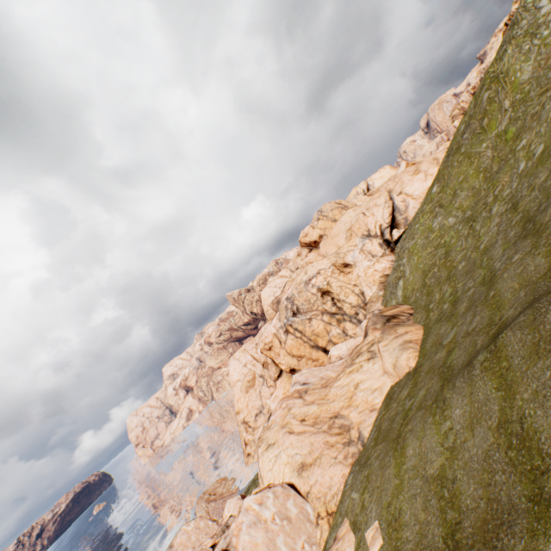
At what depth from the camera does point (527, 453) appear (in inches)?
265

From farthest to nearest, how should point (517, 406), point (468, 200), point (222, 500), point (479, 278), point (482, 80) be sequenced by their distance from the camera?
point (222, 500) → point (482, 80) → point (468, 200) → point (479, 278) → point (517, 406)

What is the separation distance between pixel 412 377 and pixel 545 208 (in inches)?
462

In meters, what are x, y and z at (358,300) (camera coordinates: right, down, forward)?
(13.33, 3.94, 44.22)

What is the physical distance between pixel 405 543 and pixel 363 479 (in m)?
5.35

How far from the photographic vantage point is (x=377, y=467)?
14.0 meters

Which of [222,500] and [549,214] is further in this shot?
[222,500]

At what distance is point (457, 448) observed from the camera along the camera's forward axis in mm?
9539

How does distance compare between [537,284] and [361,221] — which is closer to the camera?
[537,284]

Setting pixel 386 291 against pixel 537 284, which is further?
pixel 386 291

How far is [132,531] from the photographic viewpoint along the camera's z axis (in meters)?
76.6

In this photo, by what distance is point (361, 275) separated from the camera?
45062 millimetres

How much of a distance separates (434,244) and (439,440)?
23.2m

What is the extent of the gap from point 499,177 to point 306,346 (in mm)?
32972

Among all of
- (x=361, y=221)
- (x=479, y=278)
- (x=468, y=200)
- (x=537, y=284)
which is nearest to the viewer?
(x=537, y=284)

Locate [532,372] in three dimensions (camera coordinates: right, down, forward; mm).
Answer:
(6821, 2571, 7312)

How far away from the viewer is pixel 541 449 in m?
6.38

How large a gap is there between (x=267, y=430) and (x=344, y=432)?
7.66 meters

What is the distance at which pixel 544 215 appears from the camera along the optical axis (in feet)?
45.7

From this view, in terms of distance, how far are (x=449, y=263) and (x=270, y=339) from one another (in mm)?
33533

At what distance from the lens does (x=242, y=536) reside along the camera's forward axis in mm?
15117

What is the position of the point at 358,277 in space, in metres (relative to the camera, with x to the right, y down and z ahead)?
(13.61, 0.35, 45.12)

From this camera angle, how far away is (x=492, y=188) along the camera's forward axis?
23.5 m
